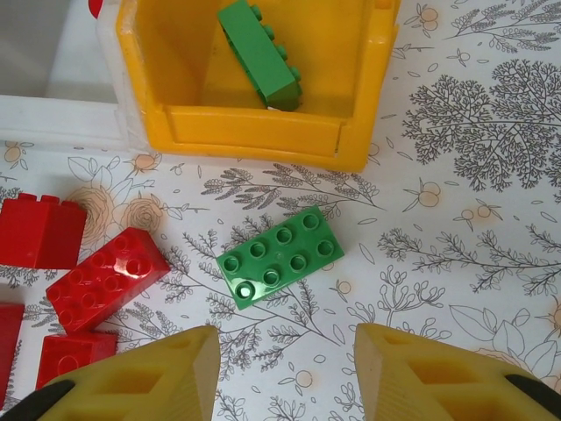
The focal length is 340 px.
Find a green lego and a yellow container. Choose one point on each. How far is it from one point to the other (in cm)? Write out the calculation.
Green lego: at (280, 256), depth ≈ 18.2 cm
Yellow container: at (255, 132), depth ≈ 17.6 cm
Gap across the image ≈ 6.6 cm
Depth gap = 18.2 − 17.6 = 0.6 cm
Straight-line distance = √(gap across the image² + depth gap²) = √(6.6² + 0.6²) = 6.6 cm
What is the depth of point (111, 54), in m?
0.161
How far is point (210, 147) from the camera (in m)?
0.185
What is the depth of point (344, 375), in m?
0.186
